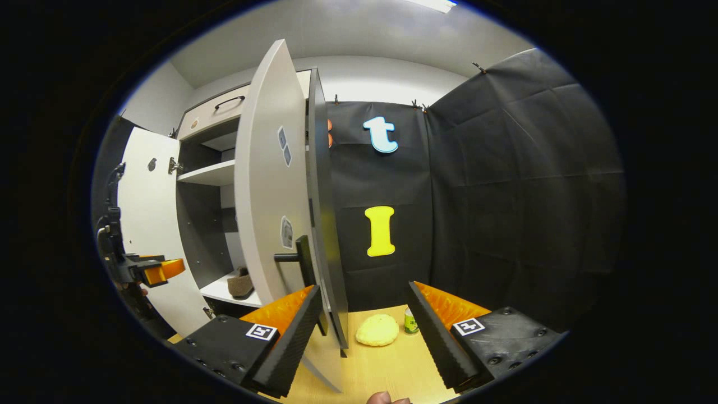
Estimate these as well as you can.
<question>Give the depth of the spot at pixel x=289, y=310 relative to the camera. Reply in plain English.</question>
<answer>It's 3.7 in away.</answer>
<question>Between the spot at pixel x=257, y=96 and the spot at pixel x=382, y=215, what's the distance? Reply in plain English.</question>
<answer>I get 36.6 in.</answer>
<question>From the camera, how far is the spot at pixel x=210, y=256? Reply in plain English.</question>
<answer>Roughly 19.7 in from the viewpoint.</answer>
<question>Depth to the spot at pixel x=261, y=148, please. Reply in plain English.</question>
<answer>Its depth is about 5.8 in.</answer>
